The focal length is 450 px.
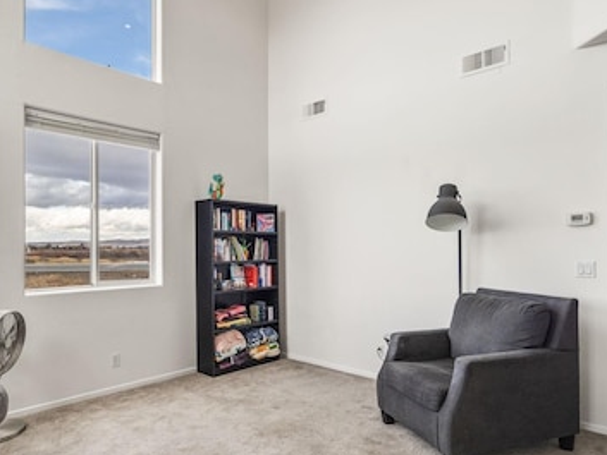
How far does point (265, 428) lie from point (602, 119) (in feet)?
9.83

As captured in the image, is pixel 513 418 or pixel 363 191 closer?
pixel 513 418

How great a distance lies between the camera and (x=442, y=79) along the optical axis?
151 inches

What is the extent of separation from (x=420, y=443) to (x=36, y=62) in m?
3.78

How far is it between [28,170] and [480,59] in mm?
3647

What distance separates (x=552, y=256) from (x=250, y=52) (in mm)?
3644

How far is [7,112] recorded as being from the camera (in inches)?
123

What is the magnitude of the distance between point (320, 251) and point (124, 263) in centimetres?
191

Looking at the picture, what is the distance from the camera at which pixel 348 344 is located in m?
4.32

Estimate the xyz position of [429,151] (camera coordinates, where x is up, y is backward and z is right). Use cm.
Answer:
(63, -388, 105)

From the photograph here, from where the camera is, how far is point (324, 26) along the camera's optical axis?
4.71m

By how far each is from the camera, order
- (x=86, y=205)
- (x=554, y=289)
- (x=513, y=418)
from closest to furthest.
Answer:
(x=513, y=418) → (x=554, y=289) → (x=86, y=205)

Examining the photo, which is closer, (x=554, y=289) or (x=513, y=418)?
(x=513, y=418)

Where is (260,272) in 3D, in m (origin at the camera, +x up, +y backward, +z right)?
(-0.49, -4.68, -0.47)

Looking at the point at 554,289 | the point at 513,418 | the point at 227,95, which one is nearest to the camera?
the point at 513,418

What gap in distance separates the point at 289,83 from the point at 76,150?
234 centimetres

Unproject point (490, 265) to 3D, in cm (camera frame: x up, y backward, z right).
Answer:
(-30, -347, 143)

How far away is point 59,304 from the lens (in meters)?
3.31

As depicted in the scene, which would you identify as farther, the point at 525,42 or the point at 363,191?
the point at 363,191

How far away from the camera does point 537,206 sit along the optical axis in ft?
10.8

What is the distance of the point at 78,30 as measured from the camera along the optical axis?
373 centimetres

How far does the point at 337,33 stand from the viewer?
4.58 metres

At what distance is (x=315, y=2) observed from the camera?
15.8 ft
